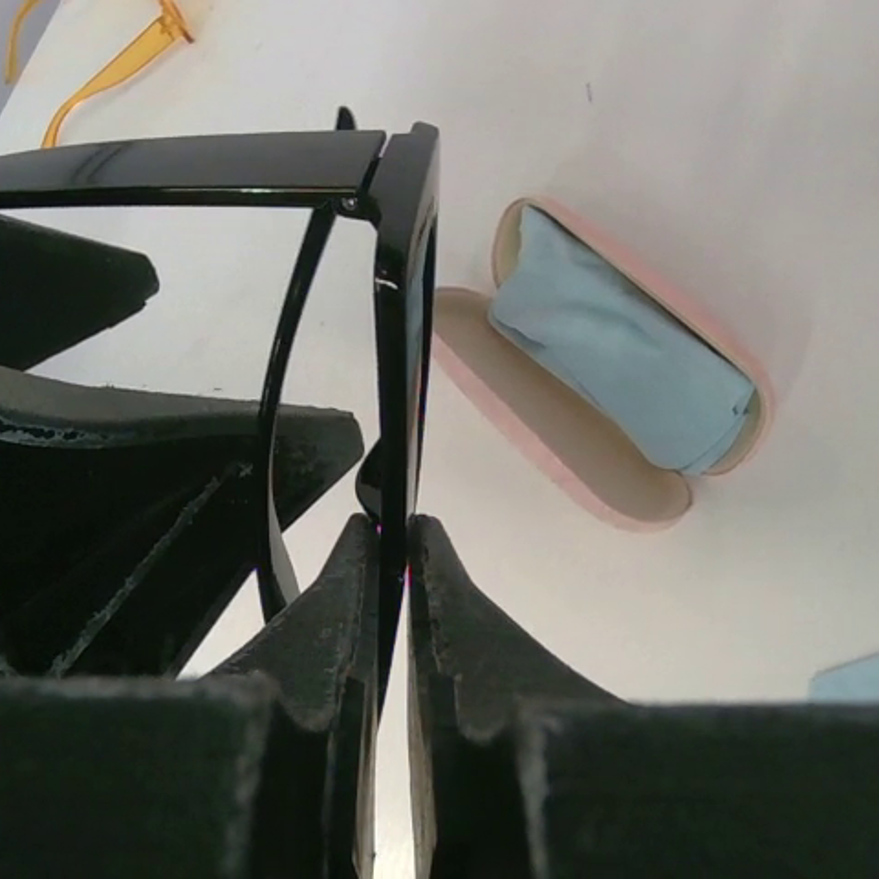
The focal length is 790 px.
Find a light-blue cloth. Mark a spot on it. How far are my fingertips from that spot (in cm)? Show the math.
Where the fingertips would meet: at (394, 531), depth: about 14.9 cm
Light-blue cloth: at (572, 312), depth: about 36.6 cm
Forward = object depth - fingertip depth = 36.6 - 14.9 = 21.7 cm
Right of the fingertips: about 8.0 cm
Down from the fingertips: about -7.7 cm
Total distance = sqrt(forward^2 + right^2 + down^2) = sqrt(21.7^2 + 8.0^2 + (-7.7)^2) = 24.4 cm
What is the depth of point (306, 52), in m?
0.52
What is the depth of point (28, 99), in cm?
62.4
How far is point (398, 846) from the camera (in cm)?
8.2
